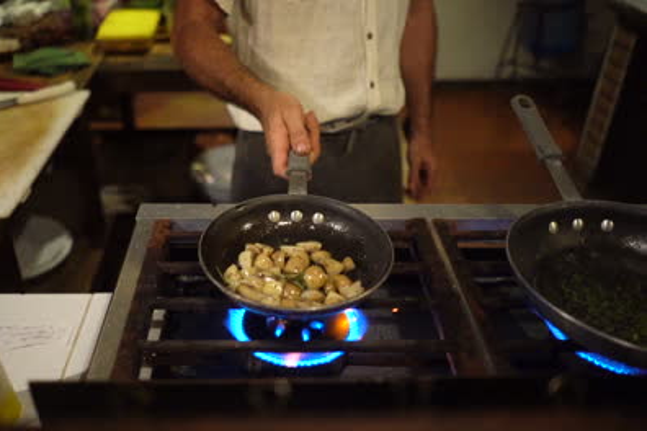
Input: Find out if the frying pan at x=293, y=231 is farther than 0.7 meters from the camera
(Y/N)
Output: Y
Input: Compare the depth of the spot at x=142, y=366 and the knife at x=5, y=103. Which is farther?
Output: knife at x=5, y=103
Input: At what distance from the camera does the dark trousers at x=334, y=168 appear in m? A rough figure will do. Leave out the unit.
Output: 1.6
